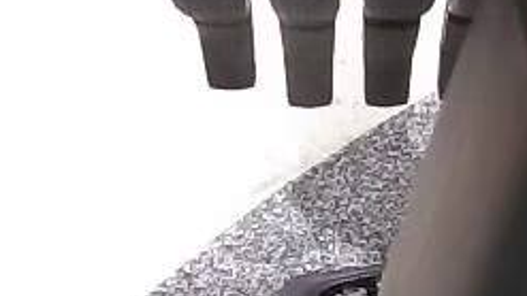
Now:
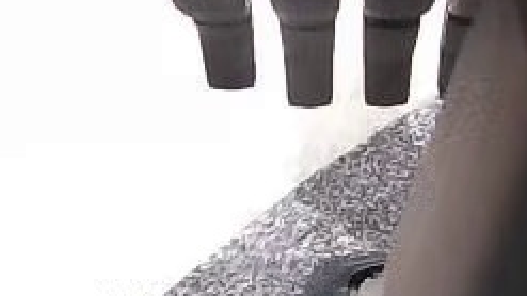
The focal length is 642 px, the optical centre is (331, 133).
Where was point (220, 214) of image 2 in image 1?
[188, 226]
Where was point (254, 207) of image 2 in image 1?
[226, 220]
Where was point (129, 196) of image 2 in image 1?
[92, 208]
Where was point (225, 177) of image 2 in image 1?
[192, 188]
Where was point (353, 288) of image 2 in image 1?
out of view
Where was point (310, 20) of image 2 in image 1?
on the gripper
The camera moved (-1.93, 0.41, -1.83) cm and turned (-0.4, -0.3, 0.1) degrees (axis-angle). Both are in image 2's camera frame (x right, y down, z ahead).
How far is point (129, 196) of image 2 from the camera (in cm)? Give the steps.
Match in image 1: (92, 208)
Lens distortion: small
Without the rotation = (92, 208) rotated by (0.4, 0.3, -0.1) degrees = (96, 204)
Parallax in x = 96 − 129 = -33 px
Pixels from centre = 96 − 331 = -235 px
Depth = (focal length × move right − pixels from centre × move ahead) / parallax = (642 × (-1.93) − (-235) × (-1.83)) / (-33) = (-1239.06 − 430.05) / (-33) = -1669.11 / (-33) = 50.6 cm
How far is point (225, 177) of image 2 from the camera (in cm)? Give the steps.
Match in image 1: (192, 188)
Lens distortion: small
Without the rotation = (192, 188) rotated by (0.4, 0.3, -0.1) degrees = (196, 184)
Parallax in x = 196 − 225 = -29 px
Pixels from centre = 196 − 331 = -135 px
Depth = (focal length × move right − pixels from centre × move ahead) / parallax = (642 × (-1.93) − (-135) × (-1.83)) / (-29) = (-1239.06 − 247.05) / (-29) = -1486.11 / (-29) = 51.2 cm
